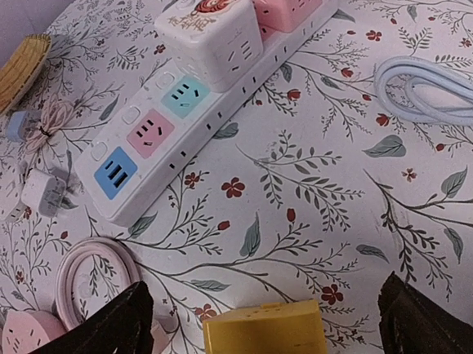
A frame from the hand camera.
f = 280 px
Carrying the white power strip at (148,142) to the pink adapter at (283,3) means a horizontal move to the right in the frame.
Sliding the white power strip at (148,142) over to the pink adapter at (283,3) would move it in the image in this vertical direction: up.
